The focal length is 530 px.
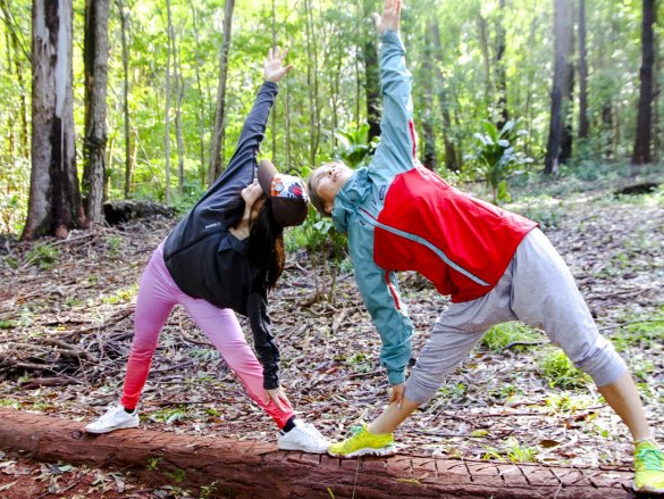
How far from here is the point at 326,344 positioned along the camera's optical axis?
4962 millimetres

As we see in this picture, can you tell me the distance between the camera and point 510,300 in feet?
7.38

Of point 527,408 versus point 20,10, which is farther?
point 20,10

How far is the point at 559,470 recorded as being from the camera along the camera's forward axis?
2340mm

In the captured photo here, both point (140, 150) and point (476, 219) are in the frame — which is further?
point (140, 150)

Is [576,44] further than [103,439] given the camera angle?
Yes

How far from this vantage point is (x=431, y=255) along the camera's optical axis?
2.29m

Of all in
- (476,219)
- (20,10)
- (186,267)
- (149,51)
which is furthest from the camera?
(149,51)

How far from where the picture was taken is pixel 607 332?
14.3 feet

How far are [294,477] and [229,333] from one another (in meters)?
0.79

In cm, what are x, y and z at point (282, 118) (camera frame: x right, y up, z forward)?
(-212, 555, 2279)

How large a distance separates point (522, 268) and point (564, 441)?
1.28 m

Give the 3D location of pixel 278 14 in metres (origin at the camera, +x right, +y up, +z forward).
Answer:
(-1.82, 8.02, 18.28)

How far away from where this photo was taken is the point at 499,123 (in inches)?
915

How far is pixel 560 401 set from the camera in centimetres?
332

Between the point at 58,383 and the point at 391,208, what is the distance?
137 inches

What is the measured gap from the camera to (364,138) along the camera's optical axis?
19.8 feet

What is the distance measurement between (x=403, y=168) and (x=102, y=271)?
6917mm

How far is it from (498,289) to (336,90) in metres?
16.3

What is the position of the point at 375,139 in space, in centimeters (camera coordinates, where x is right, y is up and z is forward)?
(48, 122, 592)

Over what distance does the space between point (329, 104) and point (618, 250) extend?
14.6 meters

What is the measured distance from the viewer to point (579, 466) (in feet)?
7.88

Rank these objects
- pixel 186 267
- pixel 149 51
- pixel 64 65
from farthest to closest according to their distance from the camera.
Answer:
pixel 149 51
pixel 64 65
pixel 186 267
